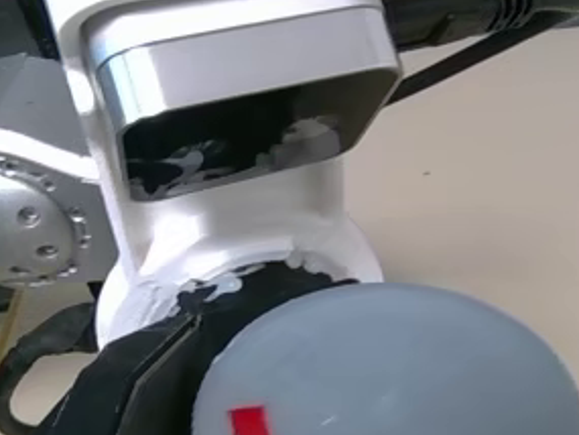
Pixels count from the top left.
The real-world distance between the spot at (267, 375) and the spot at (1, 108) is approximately 11.1 cm.
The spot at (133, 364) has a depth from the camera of 10.3 cm.
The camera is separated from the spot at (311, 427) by 10.0 cm.
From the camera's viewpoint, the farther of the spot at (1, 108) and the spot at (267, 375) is the spot at (1, 108).
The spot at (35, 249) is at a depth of 19.5 cm.
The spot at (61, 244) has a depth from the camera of 19.5 cm.
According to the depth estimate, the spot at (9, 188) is 18.5 cm from the camera.
